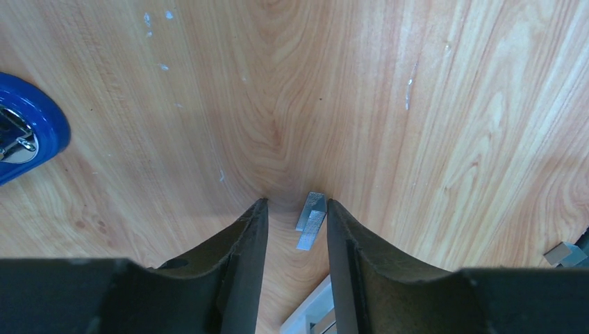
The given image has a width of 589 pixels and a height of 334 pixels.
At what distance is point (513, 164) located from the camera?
0.460 ft

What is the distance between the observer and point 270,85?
0.114 m

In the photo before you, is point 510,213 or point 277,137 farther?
point 510,213

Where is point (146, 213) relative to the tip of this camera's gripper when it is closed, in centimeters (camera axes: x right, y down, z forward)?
(-7.7, 0.5, 0.4)

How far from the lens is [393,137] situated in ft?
0.424

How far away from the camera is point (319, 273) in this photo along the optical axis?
19.0 centimetres

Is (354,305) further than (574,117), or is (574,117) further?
(574,117)

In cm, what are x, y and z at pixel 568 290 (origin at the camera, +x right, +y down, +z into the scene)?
(2.9, 1.3, 3.2)

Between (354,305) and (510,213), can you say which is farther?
(510,213)

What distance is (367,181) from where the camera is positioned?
0.474ft

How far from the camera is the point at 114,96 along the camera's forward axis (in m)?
0.114

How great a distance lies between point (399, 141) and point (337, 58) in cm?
4.6

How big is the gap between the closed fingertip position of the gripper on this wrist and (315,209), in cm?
1.0

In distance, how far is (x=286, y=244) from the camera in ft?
0.561

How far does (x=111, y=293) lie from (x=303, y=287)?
18.1cm

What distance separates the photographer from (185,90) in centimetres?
11.4

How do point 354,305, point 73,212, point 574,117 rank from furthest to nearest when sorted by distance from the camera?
point 73,212, point 574,117, point 354,305

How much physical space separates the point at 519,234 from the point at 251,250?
0.537ft

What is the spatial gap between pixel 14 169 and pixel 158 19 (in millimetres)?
89

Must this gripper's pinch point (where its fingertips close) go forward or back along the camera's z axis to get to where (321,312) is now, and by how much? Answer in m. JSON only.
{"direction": "forward", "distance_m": 0.041}

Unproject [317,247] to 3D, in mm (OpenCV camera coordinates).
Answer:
(10, 45, 174)

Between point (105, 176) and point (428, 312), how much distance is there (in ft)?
0.477

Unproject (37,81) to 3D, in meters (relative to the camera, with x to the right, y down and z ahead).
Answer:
(-0.097, -0.033, 0.110)

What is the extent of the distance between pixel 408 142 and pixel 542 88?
0.177ft

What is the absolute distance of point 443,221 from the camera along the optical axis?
0.163 m

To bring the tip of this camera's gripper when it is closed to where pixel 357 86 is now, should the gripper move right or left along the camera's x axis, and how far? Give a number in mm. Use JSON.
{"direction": "right", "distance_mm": 23}

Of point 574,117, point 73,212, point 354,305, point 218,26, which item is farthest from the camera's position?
point 73,212
